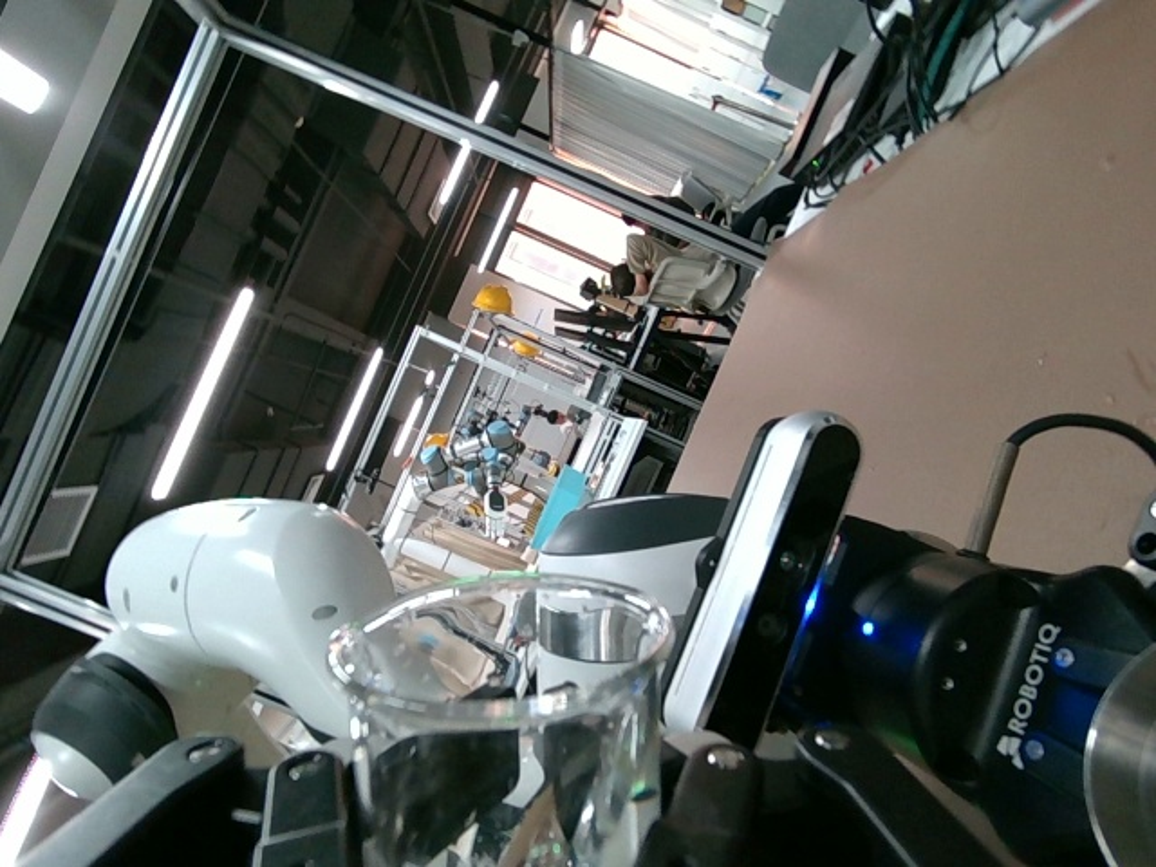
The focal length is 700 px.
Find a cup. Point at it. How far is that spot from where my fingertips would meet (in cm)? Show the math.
Where the fingertips would meet: at (535, 690), depth ≈ 16.4 cm
Cup: at (531, 736), depth ≈ 9.5 cm
Forward = object depth - fingertip depth = 9.5 - 16.4 = -6.9 cm
Right of the fingertips ≈ 0.4 cm
Down from the fingertips ≈ -1.9 cm
Straight-line distance = √(forward² + right² + down²) = √((-6.9)² + 0.4² + (-1.9)²) = 7.2 cm
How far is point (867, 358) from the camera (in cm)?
68.2
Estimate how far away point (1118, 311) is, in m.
0.376
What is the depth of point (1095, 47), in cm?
51.3
